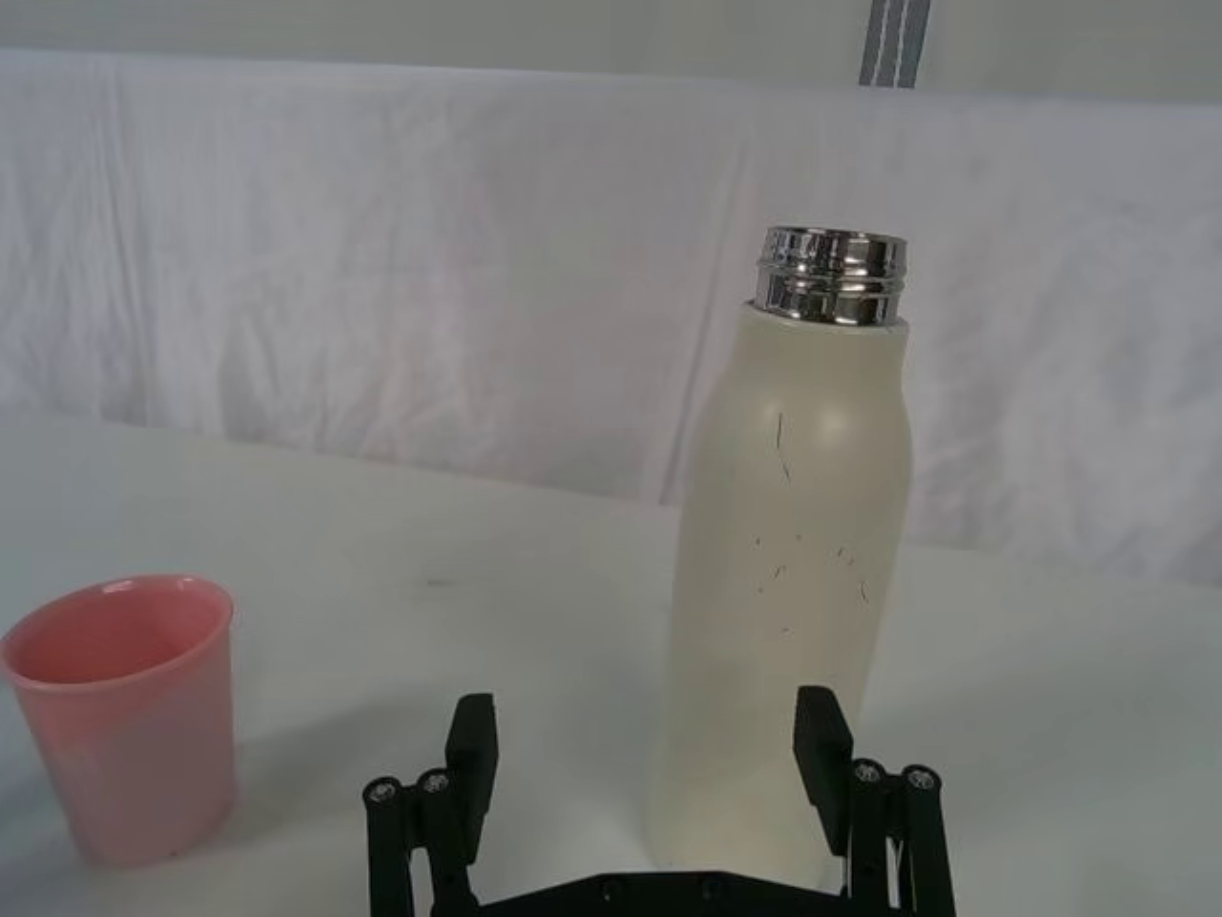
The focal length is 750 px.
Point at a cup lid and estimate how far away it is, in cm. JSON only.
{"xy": [833, 277], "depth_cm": 19.5}
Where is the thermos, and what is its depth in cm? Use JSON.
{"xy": [783, 595], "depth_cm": 20.8}
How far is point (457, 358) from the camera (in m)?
0.646
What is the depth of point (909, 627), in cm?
44.3
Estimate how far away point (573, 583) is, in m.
0.463
